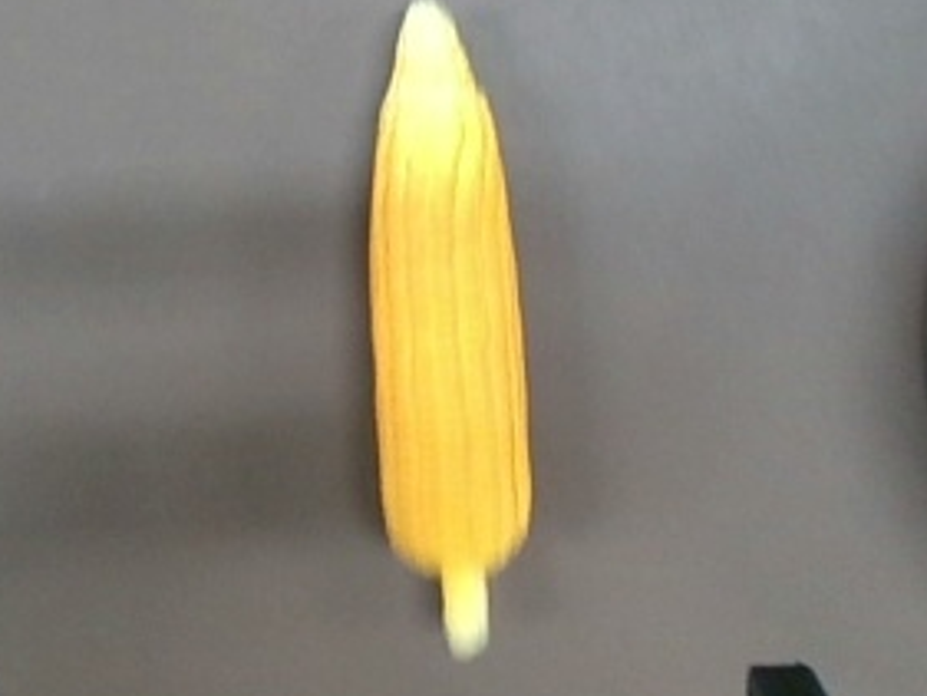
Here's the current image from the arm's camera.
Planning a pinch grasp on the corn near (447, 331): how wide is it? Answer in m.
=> About 0.046 m.
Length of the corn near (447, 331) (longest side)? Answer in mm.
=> About 214 mm.
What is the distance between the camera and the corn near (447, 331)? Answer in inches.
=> About 15.5 in.
